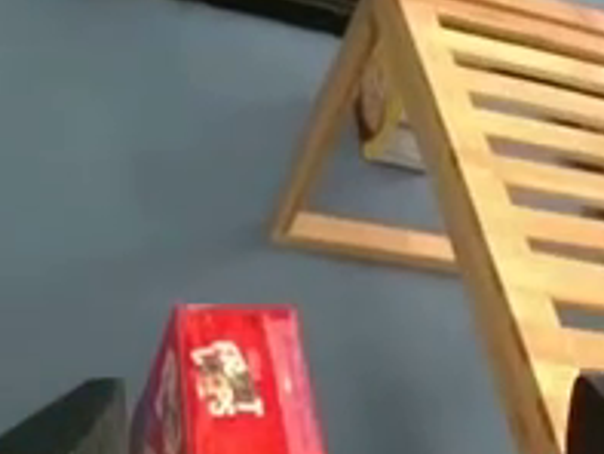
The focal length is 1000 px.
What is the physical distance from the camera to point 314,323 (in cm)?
51.4

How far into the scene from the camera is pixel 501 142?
0.390m

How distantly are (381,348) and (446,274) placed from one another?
0.081 meters

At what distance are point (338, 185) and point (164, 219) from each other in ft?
0.394

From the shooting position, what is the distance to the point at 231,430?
291 millimetres

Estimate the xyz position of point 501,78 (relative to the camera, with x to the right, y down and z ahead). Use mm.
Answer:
(80, -60, 409)

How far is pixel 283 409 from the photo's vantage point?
11.90 inches

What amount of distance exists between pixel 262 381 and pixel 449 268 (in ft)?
0.949

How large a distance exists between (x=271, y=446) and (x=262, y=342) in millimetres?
40

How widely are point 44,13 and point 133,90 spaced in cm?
8.3

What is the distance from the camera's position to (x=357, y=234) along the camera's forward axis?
56.1 cm

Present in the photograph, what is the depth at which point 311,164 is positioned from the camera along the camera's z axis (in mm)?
518

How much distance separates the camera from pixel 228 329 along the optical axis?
12.54 inches

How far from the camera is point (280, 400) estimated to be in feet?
0.997

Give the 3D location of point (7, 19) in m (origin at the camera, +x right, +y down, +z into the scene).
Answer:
(-0.179, -0.125, 0.607)

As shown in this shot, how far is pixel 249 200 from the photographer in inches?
22.23

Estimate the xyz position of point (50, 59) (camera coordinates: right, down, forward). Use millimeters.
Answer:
(-150, -99, 594)

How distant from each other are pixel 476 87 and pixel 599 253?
0.087m
